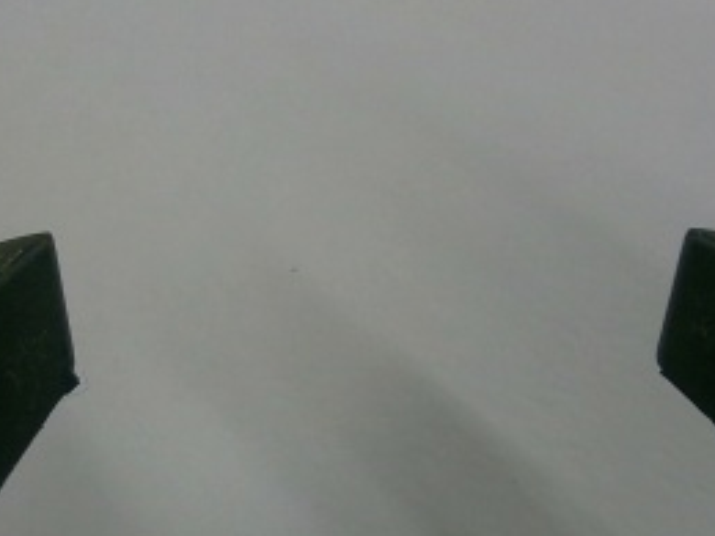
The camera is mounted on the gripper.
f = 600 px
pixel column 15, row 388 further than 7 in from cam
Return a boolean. False
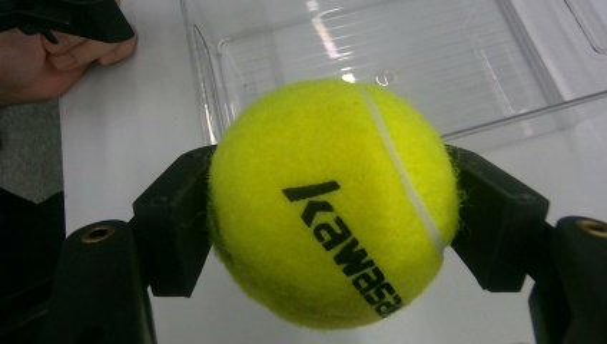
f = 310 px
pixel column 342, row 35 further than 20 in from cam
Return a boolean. False
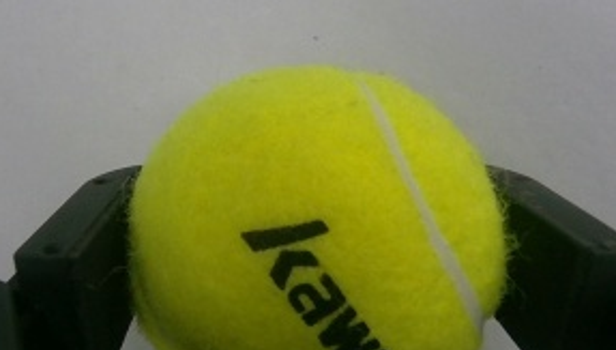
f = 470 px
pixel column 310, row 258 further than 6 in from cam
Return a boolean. False
